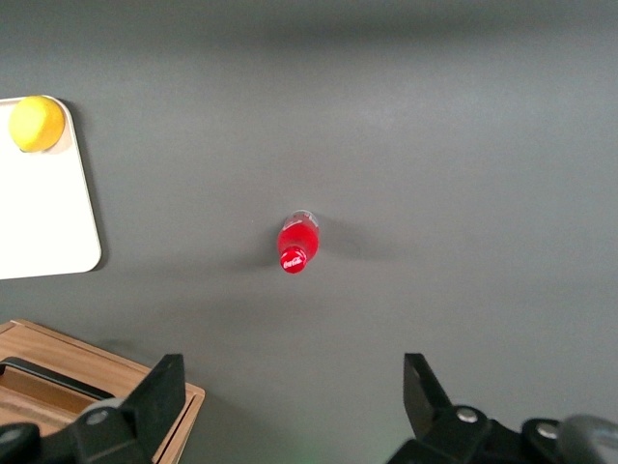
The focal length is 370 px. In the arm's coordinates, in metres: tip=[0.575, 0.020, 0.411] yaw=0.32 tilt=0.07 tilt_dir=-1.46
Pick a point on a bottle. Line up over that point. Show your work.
Bottle: pixel (299, 236)
Spot straight below the gripper: (311, 216)
Gap right in the image ≈ -0.013 m
Gap up in the image ≈ -0.010 m
Image right, in the arm's axes = (cos(yaw), sin(yaw)) = (cos(0.32), sin(0.32)) = (0.949, 0.315)
Image up, in the arm's axes = (-sin(yaw), cos(yaw)) = (-0.315, 0.949)
Move = gap right × image right + gap up × image up = -0.013 × (0.949, 0.315) + (-0.010) × (-0.315, 0.949) = (-0.009, -0.014) m
New position = tip + move = (0.575, 0.020) + (-0.009, -0.014) = (0.566, 0.006) m
Distance to move = √((-0.009)² + (-0.014)²) = 0.017 m
Lined up before the move (within 0.02 m)? 0.017 < 0.02, so yes
